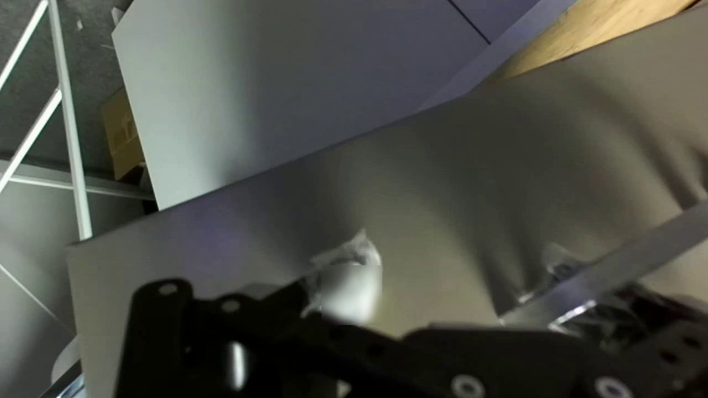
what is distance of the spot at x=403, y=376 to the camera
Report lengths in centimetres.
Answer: It's 7.5 centimetres away.
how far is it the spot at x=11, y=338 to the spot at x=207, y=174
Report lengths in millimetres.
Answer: 743 millimetres or so.
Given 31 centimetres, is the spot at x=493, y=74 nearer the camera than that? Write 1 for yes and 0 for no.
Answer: 0
